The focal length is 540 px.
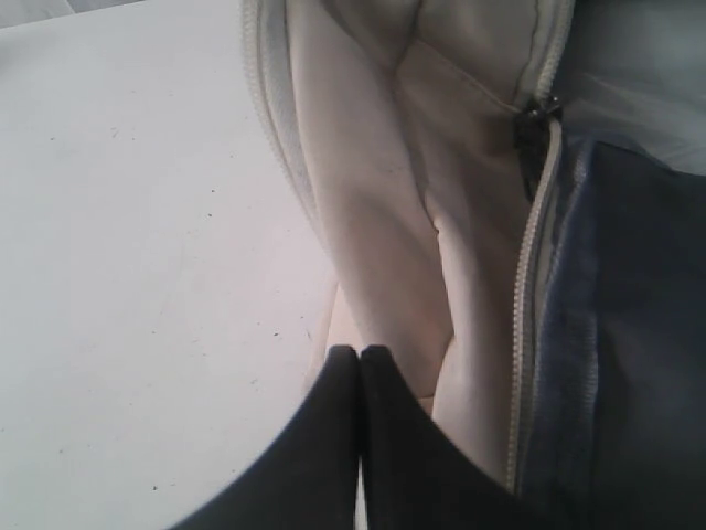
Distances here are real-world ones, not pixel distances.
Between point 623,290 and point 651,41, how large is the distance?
205 millimetres

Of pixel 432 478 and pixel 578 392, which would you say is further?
pixel 578 392

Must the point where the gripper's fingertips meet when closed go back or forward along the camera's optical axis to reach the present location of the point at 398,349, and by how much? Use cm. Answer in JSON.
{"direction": "forward", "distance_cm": 2.7}

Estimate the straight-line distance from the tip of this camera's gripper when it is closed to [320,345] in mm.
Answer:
149

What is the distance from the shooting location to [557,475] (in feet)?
0.368

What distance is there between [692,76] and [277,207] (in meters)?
0.235

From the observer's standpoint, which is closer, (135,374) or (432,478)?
(432,478)

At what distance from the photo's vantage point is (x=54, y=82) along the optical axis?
572 mm

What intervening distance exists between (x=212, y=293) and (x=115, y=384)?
0.067 meters

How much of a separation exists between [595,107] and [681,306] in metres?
0.163

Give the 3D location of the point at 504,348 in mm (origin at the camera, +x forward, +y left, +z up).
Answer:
(136, -38, -27)

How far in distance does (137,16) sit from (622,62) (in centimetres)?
59.6

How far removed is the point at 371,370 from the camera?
0.101m

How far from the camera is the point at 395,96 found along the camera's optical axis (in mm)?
156

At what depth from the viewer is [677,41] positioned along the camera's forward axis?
0.269m

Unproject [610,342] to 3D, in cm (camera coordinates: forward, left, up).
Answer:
(11.7, -5.5, -2.2)

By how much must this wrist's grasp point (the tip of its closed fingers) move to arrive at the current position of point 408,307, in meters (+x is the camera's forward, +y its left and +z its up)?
(0.024, -0.013, 0.014)

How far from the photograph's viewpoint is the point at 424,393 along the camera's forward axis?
0.148m

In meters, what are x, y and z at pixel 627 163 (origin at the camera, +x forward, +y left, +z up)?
(0.152, -0.076, 0.021)

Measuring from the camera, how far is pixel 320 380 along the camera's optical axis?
0.098 metres

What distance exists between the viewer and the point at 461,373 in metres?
0.136

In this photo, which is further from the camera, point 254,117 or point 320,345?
point 254,117

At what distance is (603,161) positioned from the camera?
0.488ft

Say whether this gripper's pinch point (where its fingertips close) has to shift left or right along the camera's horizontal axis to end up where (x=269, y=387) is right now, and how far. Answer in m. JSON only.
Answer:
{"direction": "left", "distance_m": 0.040}

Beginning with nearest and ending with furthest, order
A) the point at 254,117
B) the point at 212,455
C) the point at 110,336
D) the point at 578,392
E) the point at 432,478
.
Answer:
the point at 432,478 → the point at 578,392 → the point at 212,455 → the point at 110,336 → the point at 254,117

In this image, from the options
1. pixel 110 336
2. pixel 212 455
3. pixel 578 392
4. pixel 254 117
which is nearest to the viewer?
pixel 578 392
